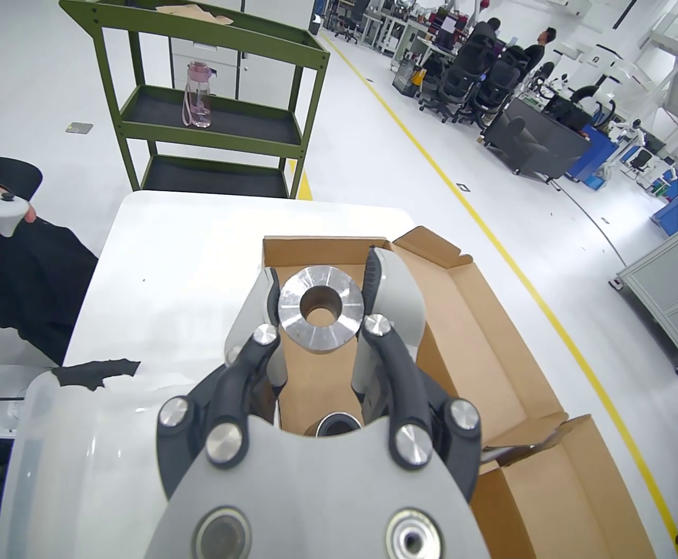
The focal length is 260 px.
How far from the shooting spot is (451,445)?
0.06m

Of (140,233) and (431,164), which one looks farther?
(431,164)

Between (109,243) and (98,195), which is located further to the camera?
(98,195)

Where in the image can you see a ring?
[321,309]

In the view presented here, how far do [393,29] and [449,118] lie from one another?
7.020 feet

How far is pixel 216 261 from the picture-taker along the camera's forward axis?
405 millimetres

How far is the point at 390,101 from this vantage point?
3220 mm

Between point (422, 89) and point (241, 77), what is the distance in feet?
9.57

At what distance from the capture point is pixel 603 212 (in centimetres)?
298.4

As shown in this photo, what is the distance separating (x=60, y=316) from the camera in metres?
0.41

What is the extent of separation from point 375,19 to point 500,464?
5897 millimetres

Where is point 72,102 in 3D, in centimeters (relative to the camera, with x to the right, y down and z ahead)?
(-167.4, -108.1, 148.0)

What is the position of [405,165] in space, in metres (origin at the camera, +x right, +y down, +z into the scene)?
(0.629, -0.887, 2.150)

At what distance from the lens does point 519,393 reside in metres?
0.40

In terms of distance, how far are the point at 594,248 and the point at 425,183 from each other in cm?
183.5

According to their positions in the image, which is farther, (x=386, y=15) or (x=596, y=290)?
(x=386, y=15)

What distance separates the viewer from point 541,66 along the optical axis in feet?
9.55

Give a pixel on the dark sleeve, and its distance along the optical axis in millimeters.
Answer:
[337,424], 247 millimeters

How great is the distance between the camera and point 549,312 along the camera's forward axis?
4.849 ft
